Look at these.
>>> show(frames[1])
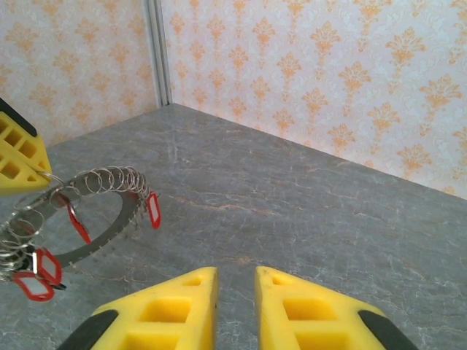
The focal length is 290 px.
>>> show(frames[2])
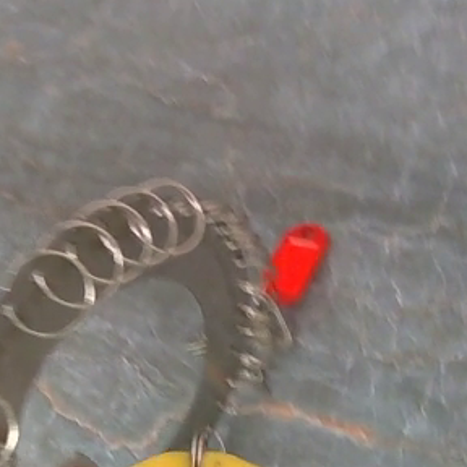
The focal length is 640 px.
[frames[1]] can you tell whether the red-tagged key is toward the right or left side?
left

